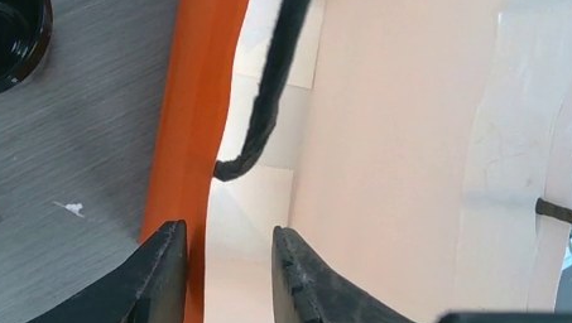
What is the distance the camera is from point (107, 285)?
3.76 inches

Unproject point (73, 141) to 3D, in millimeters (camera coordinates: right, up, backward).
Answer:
(-150, 14, -374)

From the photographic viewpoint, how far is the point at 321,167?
0.39m

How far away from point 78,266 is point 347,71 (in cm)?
23.2

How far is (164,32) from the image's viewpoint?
39.1 cm

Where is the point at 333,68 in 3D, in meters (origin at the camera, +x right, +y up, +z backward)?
(0.033, 0.066, -0.393)

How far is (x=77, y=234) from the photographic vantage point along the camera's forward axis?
377 millimetres

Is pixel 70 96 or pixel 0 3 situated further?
pixel 70 96

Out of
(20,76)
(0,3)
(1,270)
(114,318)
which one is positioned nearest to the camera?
(114,318)

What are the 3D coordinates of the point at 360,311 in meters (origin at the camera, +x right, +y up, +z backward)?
(0.011, -0.023, -0.086)

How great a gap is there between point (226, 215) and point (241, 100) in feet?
0.28

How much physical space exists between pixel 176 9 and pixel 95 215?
0.523 feet

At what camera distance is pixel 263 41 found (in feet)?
1.33

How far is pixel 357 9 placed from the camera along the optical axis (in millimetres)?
366

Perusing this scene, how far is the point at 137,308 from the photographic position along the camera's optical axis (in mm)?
85

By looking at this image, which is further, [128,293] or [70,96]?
[70,96]

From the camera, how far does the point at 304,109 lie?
42.2 centimetres

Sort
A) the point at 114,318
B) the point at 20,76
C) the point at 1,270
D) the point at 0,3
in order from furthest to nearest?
the point at 1,270, the point at 0,3, the point at 20,76, the point at 114,318

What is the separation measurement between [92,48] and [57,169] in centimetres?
8.9

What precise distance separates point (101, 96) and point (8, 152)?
75 mm

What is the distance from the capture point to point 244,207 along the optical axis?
1.350ft

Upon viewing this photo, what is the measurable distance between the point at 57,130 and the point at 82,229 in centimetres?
7.2

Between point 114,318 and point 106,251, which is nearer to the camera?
point 114,318
